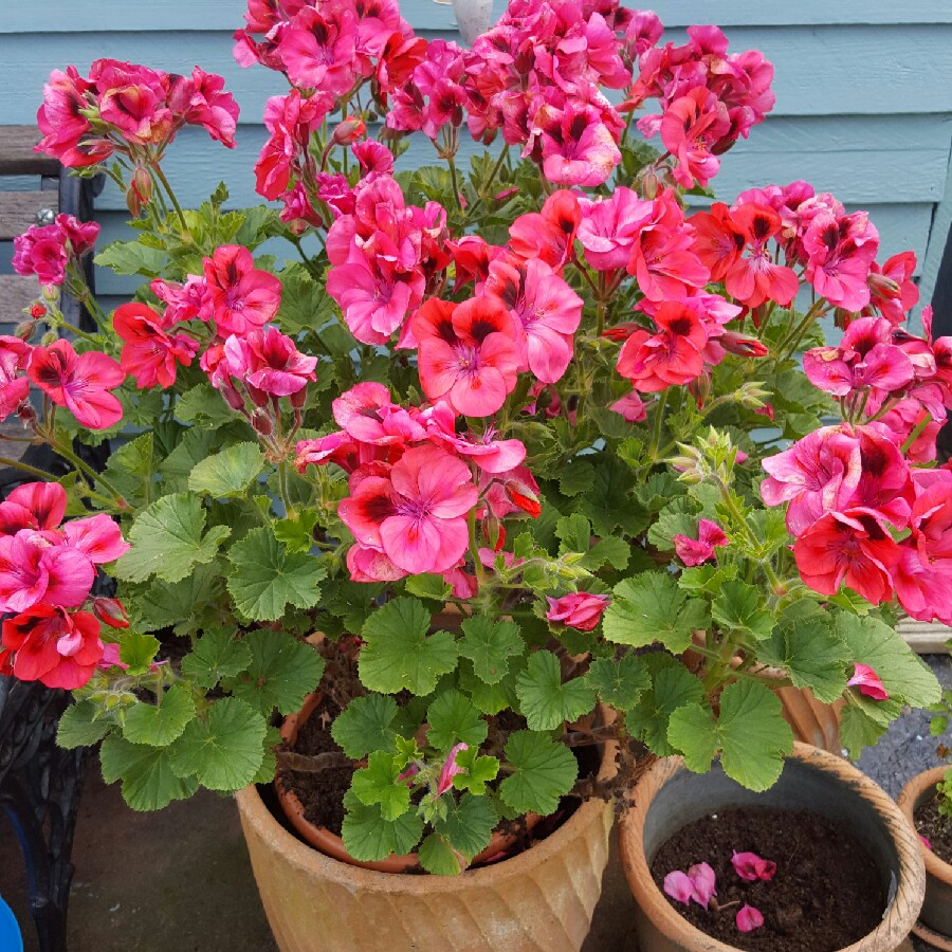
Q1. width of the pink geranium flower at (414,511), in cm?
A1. 5.8 centimeters

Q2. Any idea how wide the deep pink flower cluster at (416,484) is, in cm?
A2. 10.8 centimeters

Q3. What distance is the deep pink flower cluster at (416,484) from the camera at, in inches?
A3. 24.9 inches

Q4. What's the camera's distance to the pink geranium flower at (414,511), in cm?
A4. 64.2 centimeters

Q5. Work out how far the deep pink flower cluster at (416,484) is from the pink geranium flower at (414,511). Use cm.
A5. 1.6 centimeters

